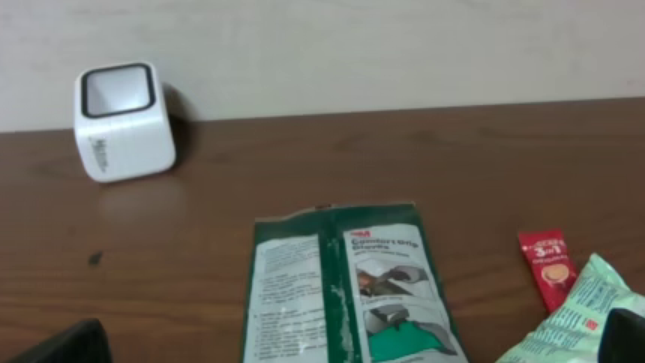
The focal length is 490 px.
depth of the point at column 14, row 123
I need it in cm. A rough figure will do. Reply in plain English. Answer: The point at column 14, row 123 is at a depth of 64 cm.
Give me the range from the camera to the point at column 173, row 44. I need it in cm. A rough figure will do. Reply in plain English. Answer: The distance from the camera to the point at column 173, row 44 is 58 cm.
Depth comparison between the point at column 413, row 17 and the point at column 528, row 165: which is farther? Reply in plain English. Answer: Depth comparison of the point at column 413, row 17 and the point at column 528, row 165: the farther is the point at column 413, row 17.
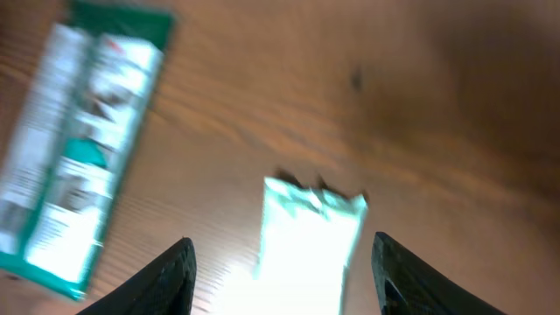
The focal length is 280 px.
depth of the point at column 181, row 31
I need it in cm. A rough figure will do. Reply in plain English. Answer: The point at column 181, row 31 is at a depth of 29 cm.
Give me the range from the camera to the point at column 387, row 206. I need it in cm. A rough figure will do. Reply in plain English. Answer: The distance from the camera to the point at column 387, row 206 is 24 cm.
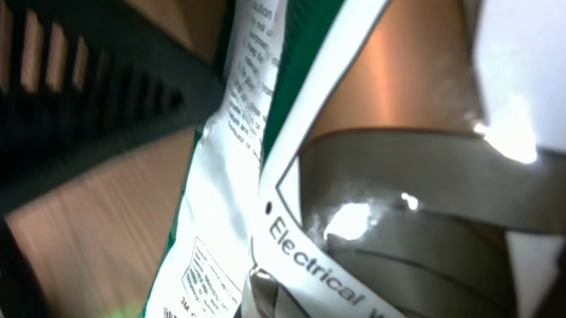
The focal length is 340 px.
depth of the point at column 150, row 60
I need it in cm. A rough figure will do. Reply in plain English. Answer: The point at column 150, row 60 is at a depth of 9 cm.
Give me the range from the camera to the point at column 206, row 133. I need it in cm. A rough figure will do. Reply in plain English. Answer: The distance from the camera to the point at column 206, row 133 is 11 cm.
